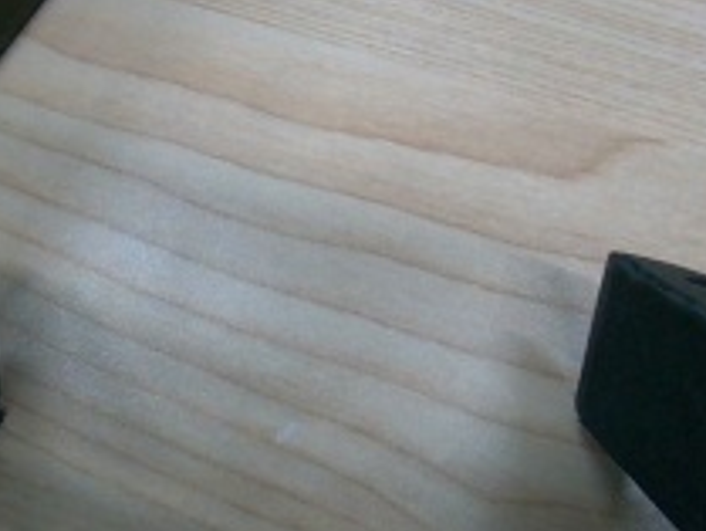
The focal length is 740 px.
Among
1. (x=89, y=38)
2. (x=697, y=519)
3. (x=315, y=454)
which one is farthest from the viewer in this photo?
(x=89, y=38)

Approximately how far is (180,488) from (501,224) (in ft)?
0.208

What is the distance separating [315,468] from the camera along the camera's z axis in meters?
0.099

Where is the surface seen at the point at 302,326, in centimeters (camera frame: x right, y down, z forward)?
(-0.8, 0.9, 10.8)

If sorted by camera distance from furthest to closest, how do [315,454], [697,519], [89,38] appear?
[89,38] → [315,454] → [697,519]

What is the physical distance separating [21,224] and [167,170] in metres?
0.025

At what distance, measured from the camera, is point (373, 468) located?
100mm

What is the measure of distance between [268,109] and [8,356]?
59mm

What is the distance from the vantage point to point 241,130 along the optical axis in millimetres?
122

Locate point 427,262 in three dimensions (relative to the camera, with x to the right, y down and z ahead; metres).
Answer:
(0.011, -0.001, 0.116)

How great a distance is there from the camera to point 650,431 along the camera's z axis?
3.35 inches

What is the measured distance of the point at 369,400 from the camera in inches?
4.12

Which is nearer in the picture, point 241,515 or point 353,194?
point 241,515

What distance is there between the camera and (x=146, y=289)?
0.350 ft

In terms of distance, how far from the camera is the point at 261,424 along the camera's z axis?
101mm

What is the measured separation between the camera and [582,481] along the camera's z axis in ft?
0.342

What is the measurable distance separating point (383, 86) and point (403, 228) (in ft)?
0.093

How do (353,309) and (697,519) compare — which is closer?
(697,519)

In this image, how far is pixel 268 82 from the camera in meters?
0.127

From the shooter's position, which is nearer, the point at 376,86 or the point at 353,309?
the point at 353,309

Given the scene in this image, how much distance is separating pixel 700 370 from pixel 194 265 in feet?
0.216

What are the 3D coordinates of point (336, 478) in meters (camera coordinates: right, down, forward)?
(-0.003, 0.028, 0.099)

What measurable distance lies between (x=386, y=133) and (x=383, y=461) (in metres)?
0.054
